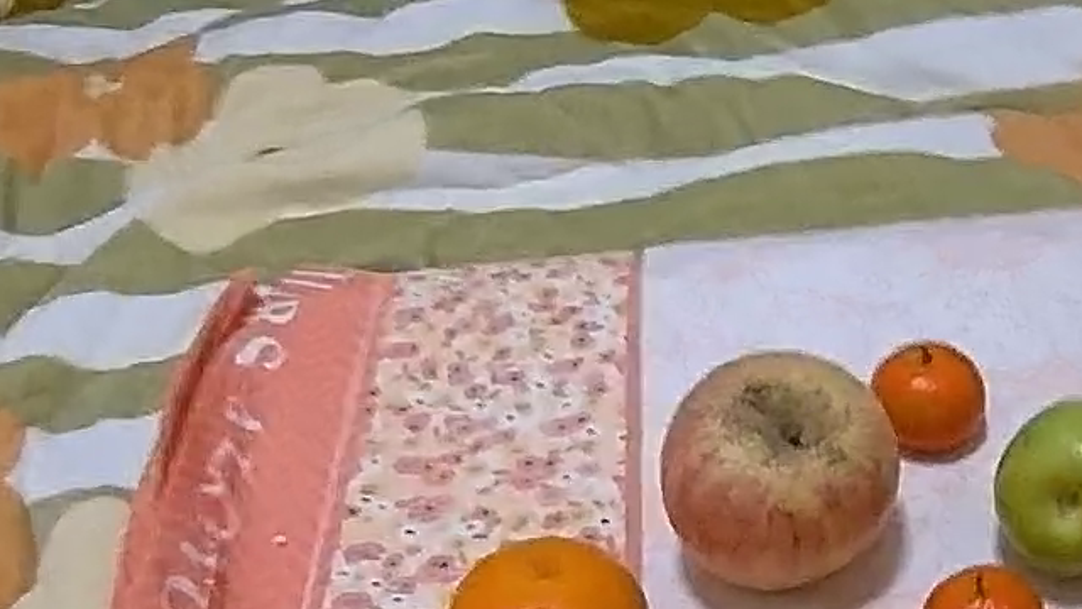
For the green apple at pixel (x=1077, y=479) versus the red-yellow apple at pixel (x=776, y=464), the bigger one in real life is the red-yellow apple.
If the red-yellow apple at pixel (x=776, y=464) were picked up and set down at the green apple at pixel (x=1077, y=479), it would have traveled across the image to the right.
